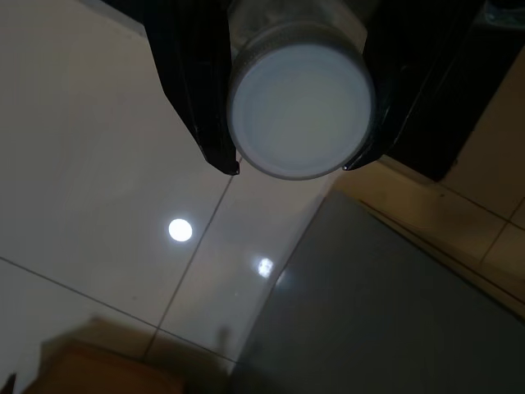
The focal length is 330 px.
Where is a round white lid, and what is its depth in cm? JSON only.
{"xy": [299, 114], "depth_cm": 7.6}
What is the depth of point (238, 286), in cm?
79.2
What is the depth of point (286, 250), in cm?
77.3
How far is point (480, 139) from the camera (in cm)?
76.1
